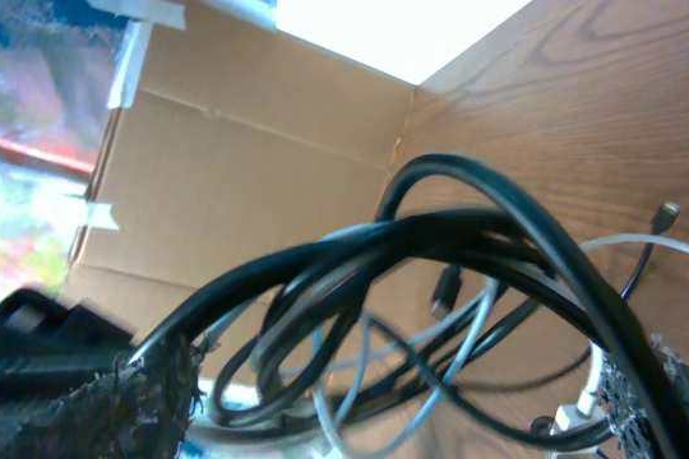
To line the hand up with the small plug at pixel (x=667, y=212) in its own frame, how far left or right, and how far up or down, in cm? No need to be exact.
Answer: Go 19 cm to the right and 4 cm down.
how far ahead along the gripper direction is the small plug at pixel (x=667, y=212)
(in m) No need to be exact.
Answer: The small plug at pixel (x=667, y=212): 0.20 m.
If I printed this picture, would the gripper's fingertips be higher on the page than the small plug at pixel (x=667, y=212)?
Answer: No.
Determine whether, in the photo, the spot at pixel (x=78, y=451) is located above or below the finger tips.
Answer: The spot at pixel (x=78, y=451) appears below the finger tips in the photo.
